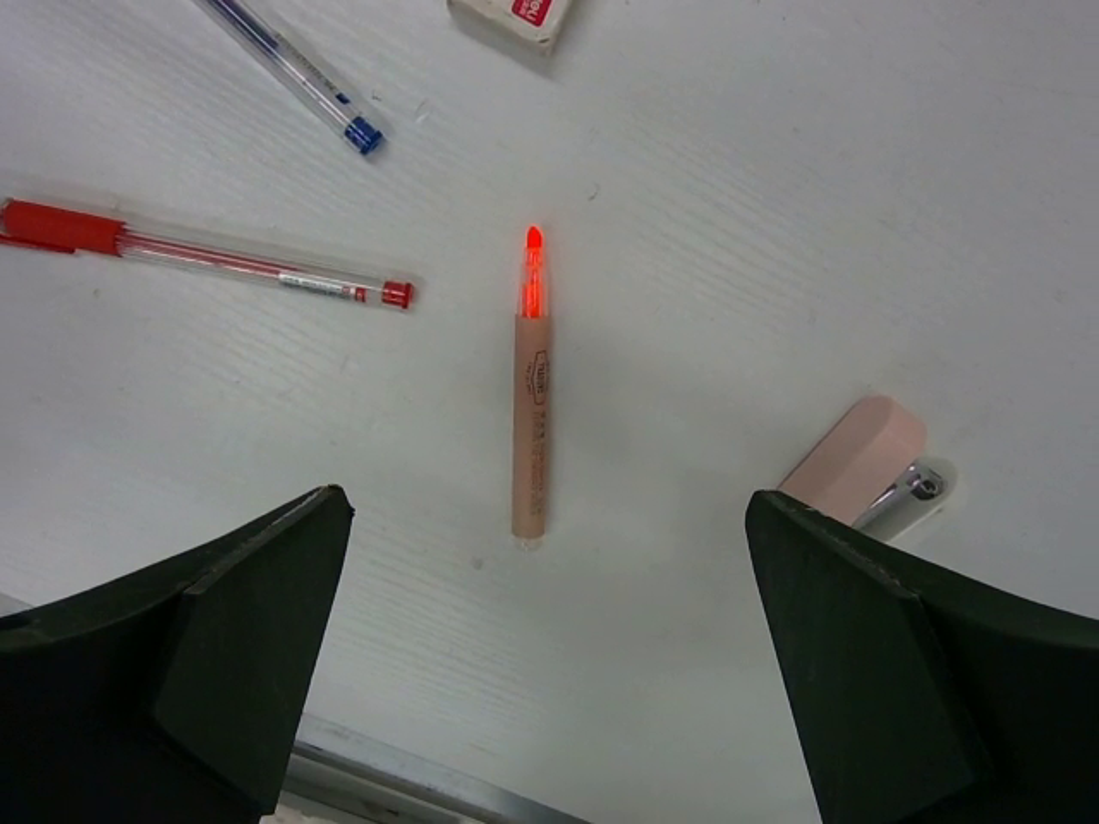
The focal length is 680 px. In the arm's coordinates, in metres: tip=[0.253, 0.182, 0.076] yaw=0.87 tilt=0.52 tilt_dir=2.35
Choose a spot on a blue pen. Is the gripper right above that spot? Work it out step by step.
Blue pen: pixel (265, 42)
Going straight down, the gripper lands at: (535, 403)
Gap right in the picture ≈ -0.070 m
Gap up in the picture ≈ 0.103 m
Picture right, in the arm's axes = (cos(yaw), sin(yaw)) = (cos(0.87), sin(0.87)) = (0.645, 0.764)
Picture up, in the arm's axes = (-sin(yaw), cos(yaw)) = (-0.764, 0.645)
Move = gap right * picture right + gap up * picture up = -0.070 * (0.645, 0.764) + 0.103 * (-0.764, 0.645) = (-0.124, 0.013) m
New position = tip + move = (0.253, 0.182) + (-0.124, 0.013) = (0.129, 0.195) m
Length of the move = sqrt((-0.124)^2 + 0.013^2) = 0.125 m
Lined up (within 0.02 m)? 0.125 >= 0.02, so no
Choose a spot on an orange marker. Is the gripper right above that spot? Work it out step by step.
Orange marker: pixel (533, 318)
Going straight down, the gripper lands at: (535, 403)
Gap right in the picture ≈ -0.001 m
Gap up in the picture ≈ 0.027 m
Picture right, in the arm's axes = (cos(yaw), sin(yaw)) = (cos(0.87), sin(0.87)) = (0.645, 0.764)
Picture up, in the arm's axes = (-sin(yaw), cos(yaw)) = (-0.764, 0.645)
Move = gap right * picture right + gap up * picture up = -0.001 * (0.645, 0.764) + 0.027 * (-0.764, 0.645) = (-0.021, 0.017) m
New position = tip + move = (0.253, 0.182) + (-0.021, 0.017) = (0.232, 0.199) m
Length of the move = sqrt((-0.021)^2 + 0.017^2) = 0.027 m
Lined up (within 0.02 m)? 0.027 >= 0.02, so no
